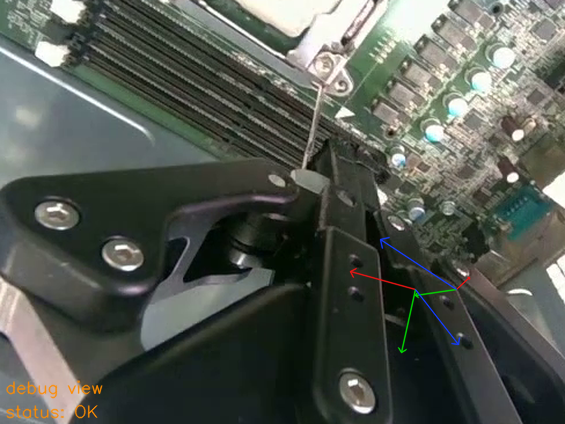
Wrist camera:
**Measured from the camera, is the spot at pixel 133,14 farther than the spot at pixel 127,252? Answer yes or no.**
yes

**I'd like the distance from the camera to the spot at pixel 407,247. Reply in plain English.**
Looks like 11.4 centimeters.

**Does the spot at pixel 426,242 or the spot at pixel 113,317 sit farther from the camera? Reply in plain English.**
I'd go with the spot at pixel 426,242.

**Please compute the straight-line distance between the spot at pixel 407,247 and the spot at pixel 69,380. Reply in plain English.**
Around 7.9 centimeters.

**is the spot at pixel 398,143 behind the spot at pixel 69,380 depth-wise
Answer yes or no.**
yes

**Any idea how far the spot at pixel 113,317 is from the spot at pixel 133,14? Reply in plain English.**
roughly 15.3 centimeters

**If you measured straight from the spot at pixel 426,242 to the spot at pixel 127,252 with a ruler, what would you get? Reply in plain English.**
My estimate is 19.9 centimeters.

